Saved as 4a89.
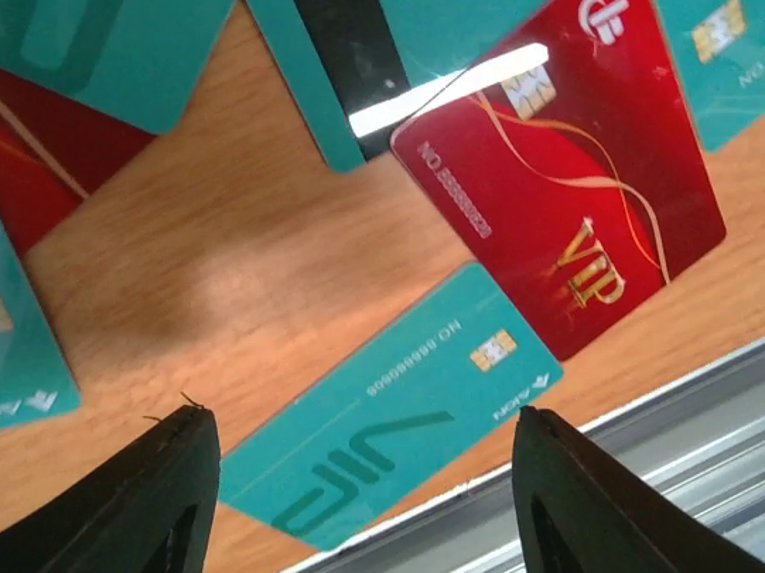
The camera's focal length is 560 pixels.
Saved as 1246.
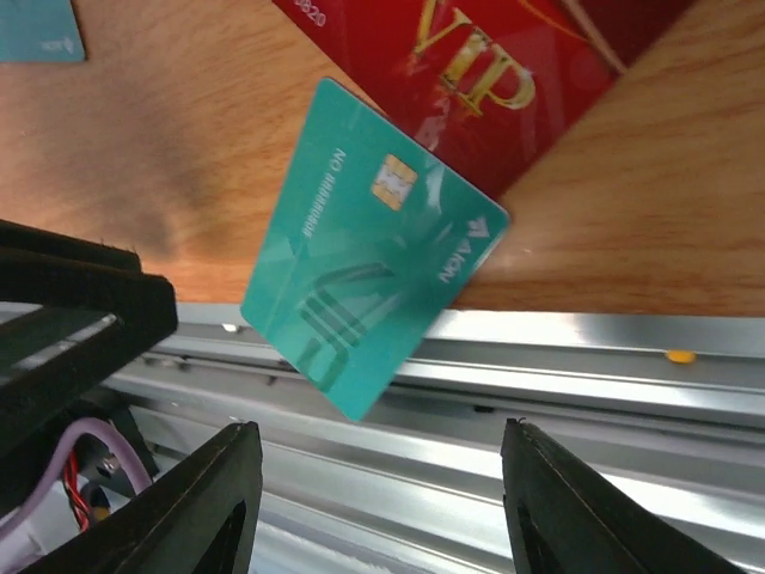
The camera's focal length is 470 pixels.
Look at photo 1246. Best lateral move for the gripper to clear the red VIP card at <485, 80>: left.
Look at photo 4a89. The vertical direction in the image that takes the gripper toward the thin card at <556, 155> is up.
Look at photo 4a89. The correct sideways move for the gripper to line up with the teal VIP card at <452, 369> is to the right.
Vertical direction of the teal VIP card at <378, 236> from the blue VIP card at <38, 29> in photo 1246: down
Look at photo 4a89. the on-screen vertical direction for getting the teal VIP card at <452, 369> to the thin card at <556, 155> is up
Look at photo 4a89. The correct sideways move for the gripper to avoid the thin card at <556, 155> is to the left.
